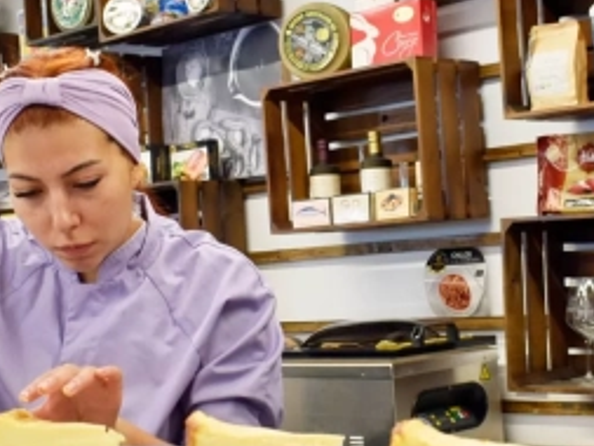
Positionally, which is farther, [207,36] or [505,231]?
[207,36]

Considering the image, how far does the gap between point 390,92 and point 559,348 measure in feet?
3.39

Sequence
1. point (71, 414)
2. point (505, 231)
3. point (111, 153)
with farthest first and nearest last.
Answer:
point (505, 231)
point (111, 153)
point (71, 414)

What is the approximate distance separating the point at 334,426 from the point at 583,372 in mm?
756

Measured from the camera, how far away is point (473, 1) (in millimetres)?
3820

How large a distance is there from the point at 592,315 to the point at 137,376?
1572 millimetres

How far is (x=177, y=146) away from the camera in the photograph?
460 cm

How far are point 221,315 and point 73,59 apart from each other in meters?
0.51

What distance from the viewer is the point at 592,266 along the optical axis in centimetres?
351

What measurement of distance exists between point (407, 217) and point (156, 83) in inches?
60.5

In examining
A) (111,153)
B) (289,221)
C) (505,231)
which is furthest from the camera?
(289,221)

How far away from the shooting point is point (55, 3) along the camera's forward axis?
4973mm

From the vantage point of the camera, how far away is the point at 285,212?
4.19 meters

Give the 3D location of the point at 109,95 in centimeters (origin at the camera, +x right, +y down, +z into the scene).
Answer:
(-31, -22, 210)

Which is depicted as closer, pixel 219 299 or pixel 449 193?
pixel 219 299

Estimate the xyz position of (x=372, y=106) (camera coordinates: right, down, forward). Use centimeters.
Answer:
(25, -39, 407)

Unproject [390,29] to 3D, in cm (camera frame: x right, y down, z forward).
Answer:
(30, -61, 384)

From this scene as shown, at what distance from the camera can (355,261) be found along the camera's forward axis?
4223mm

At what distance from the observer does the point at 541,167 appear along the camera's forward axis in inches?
139

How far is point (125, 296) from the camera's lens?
2.20 m

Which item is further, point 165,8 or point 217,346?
point 165,8

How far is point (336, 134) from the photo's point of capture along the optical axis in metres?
4.20

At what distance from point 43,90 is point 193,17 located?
2.35 m
